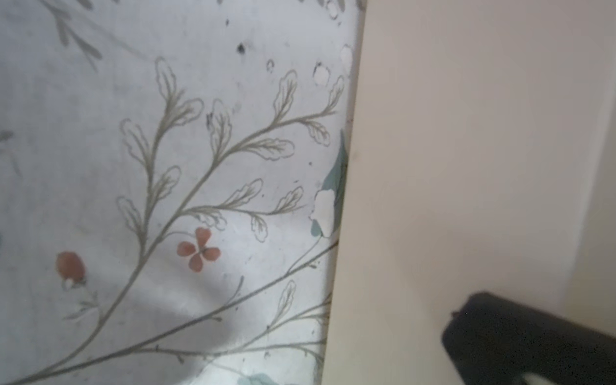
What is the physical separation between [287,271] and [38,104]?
8.5 cm

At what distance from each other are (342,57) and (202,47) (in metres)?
0.05

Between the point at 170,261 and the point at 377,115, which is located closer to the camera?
the point at 170,261

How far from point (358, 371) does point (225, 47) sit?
0.12m

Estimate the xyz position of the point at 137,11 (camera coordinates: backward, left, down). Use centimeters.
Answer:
(-7.9, 4.2, -4.1)

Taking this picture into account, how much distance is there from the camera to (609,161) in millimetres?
71

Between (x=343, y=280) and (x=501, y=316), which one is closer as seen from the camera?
(x=501, y=316)

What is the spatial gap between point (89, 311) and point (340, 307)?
0.09 m

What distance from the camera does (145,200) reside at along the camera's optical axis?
0.09 meters

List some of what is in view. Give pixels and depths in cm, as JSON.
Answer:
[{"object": "floral worktop", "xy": [23, 131], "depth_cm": 6.7}]

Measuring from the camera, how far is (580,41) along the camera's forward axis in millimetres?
76

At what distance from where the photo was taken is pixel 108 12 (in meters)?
0.08

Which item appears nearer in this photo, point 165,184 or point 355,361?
point 165,184

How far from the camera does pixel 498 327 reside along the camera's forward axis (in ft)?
0.27

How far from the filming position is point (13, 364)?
2.73 inches

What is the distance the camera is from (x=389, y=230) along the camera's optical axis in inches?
4.72

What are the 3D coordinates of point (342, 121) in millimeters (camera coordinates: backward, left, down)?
(-122, -11, -23)

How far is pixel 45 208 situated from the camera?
2.80 inches
